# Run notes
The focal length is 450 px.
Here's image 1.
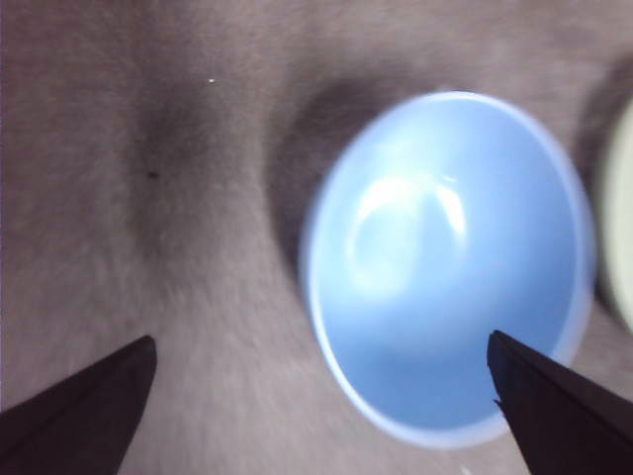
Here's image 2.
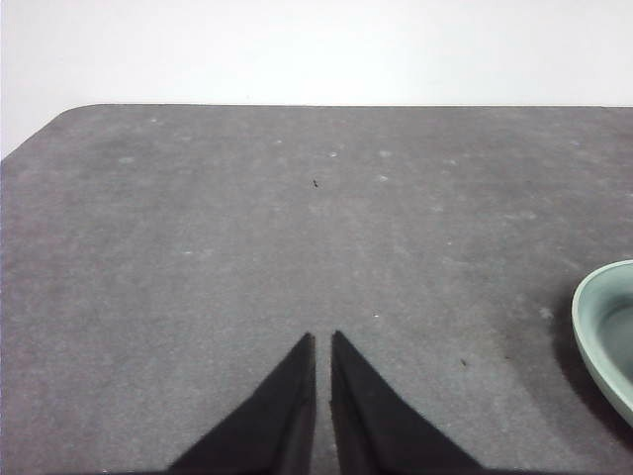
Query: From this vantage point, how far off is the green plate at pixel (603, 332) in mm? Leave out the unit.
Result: 301
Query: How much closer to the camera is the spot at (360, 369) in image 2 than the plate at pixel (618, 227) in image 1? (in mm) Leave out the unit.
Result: 176
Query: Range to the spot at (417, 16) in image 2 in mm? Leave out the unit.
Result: 656
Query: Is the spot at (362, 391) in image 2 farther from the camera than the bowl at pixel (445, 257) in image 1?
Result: No.
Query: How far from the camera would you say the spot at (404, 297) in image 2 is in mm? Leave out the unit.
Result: 326
